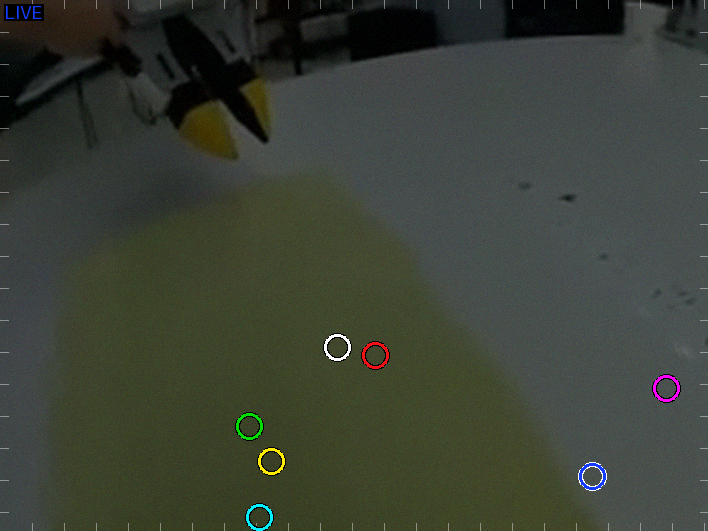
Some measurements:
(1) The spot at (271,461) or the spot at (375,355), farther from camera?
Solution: spot at (375,355)
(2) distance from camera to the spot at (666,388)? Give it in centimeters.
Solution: 20.4
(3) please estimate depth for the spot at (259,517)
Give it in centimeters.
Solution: 18.9
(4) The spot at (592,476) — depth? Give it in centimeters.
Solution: 17.8
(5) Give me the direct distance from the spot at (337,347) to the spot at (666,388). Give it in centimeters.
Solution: 15.6
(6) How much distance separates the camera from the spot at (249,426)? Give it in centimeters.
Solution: 22.8
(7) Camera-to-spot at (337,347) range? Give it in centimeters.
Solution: 25.9
